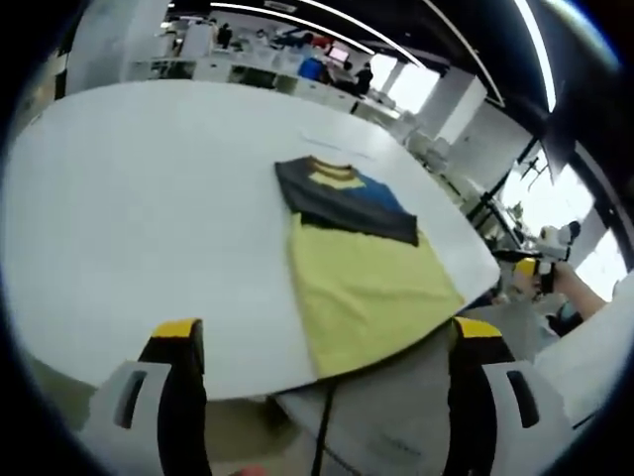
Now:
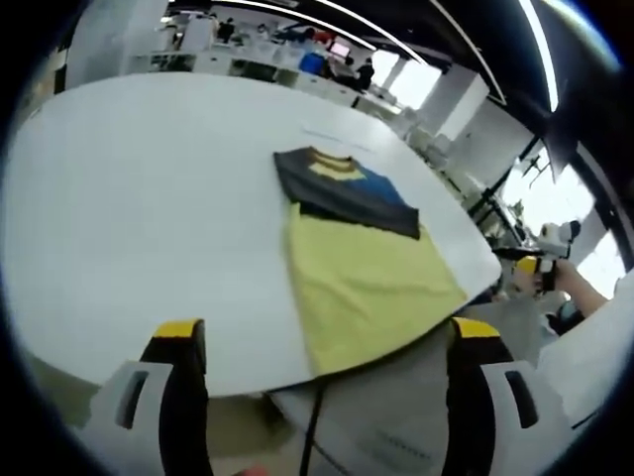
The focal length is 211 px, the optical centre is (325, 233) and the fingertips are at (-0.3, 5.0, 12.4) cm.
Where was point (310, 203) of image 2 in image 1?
[311, 213]
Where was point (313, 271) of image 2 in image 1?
[315, 279]
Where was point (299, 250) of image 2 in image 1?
[301, 259]
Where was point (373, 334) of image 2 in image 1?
[374, 339]
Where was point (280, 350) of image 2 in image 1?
[284, 355]
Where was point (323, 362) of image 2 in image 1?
[325, 365]
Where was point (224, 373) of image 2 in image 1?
[224, 376]
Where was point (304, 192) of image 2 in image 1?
[305, 203]
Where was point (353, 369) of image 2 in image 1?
[352, 372]
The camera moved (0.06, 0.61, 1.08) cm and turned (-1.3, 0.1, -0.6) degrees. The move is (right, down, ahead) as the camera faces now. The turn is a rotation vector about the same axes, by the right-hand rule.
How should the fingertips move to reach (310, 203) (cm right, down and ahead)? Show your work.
Match in image 1: (311, 213)
Lens distortion: small
With the camera's turn undone = (311, 213) rotated by (1.3, -0.1, 0.6) degrees = (311, 208)
Shift in y = 208 − 203 = 5 px, too small to triangulate
Estimated depth ≈ 32.8 cm
Right of the camera = (x − centre x) × depth / focal length = (310 − 325) × 32.8 / 211 = -2.3 cm
Down from the camera = (y − centre y) × depth / focal length = (203 − 233) × 32.8 / 211 = -4.7 cm
From the fingertips = (right, down, depth) − fingertips = (-2.3, -4.7, 32.8) − (-0.3, 5.0, 12.4) = (-2.0, -9.7, 20.4) cm
Would the fingertips close on that exact spot? no
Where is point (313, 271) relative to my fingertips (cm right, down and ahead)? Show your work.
Match in image 1: (315, 279)
Lens distortion: small
With the camera's turn undone = (315, 279) rotated by (1.3, -0.1, 0.6) degrees = (314, 274)
Shift in y = 274 − 271 = 3 px, too small to triangulate
Estimated depth ≈ 25.9 cm
Right of the camera = (x − centre x) × depth / focal length = (313 − 325) × 25.9 / 211 = -1.5 cm
Down from the camera = (y − centre y) × depth / focal length = (271 − 233) × 25.9 / 211 = 4.7 cm
From the fingertips = (right, down, depth) − fingertips = (-1.5, 4.7, 25.9) − (-0.3, 5.0, 12.4) = (-1.2, -0.3, 13.5) cm
Would the fingertips close on that exact spot? no
